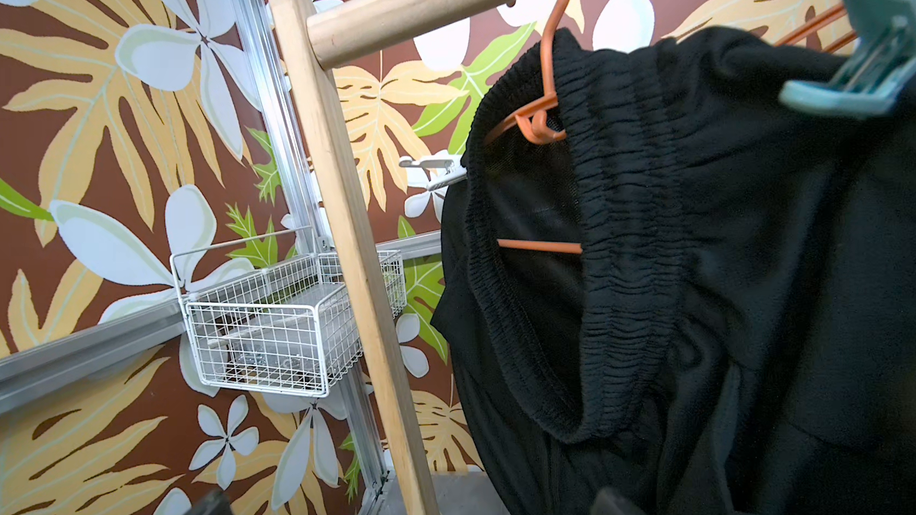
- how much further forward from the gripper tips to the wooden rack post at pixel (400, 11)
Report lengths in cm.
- Looks like 21.1 cm.
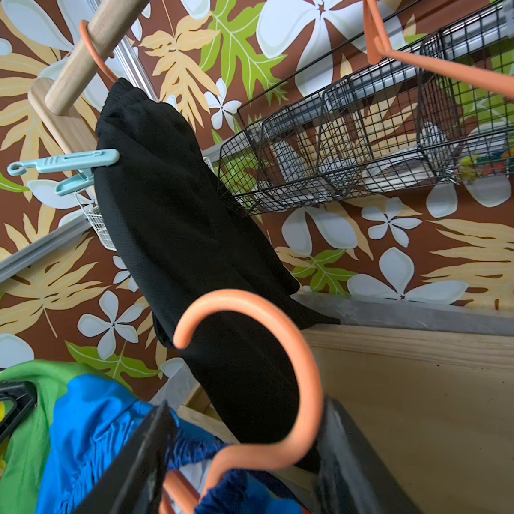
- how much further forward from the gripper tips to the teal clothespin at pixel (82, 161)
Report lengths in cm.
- Looks like 15.6 cm.
